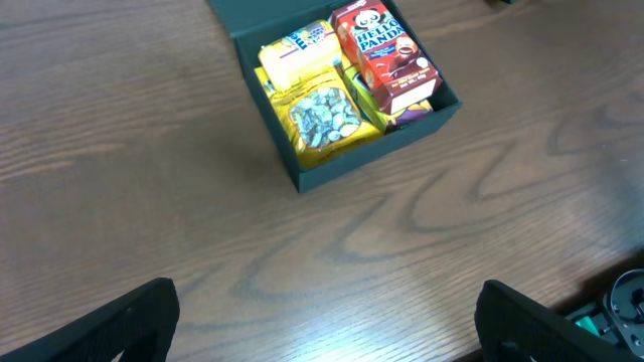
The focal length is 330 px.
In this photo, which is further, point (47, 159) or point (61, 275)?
point (47, 159)

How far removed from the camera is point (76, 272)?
361mm

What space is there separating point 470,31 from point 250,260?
1.489ft

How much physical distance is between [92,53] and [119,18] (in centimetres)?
6.4

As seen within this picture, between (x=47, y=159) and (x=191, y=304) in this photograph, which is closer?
(x=191, y=304)

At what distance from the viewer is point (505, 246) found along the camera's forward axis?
0.401 m

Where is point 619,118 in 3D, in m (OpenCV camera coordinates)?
(0.422, -0.092, 0.464)

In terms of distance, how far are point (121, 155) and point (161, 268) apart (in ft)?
0.495

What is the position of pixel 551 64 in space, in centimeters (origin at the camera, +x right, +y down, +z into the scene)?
(33.8, -17.5, 48.2)

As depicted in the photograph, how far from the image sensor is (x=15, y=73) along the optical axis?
420 millimetres

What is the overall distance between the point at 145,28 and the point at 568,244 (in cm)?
63.0

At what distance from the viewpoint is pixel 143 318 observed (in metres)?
0.079

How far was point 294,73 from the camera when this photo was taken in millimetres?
384

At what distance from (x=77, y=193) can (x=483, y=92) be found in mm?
542

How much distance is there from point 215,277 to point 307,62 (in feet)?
0.880

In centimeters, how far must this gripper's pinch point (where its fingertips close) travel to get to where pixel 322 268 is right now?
29.2

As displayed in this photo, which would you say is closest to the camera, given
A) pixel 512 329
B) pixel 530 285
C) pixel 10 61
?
pixel 512 329

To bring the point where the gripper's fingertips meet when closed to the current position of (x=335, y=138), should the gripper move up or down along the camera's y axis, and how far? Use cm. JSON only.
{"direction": "up", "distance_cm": 8.5}

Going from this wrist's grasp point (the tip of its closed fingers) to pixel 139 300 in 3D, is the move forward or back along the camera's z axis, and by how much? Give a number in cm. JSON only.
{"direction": "back", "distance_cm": 1.8}

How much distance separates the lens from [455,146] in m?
0.434

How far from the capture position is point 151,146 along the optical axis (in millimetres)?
405

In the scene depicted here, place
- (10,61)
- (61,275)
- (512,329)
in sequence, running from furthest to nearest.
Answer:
(10,61), (61,275), (512,329)

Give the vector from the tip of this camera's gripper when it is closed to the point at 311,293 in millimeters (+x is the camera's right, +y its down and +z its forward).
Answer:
(-15, 93, 276)

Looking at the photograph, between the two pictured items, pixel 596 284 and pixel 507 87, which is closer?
pixel 596 284

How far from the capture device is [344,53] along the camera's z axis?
0.402m

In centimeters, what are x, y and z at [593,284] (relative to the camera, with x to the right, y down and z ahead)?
(32.8, 12.5, 39.6)

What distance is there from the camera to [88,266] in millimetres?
363
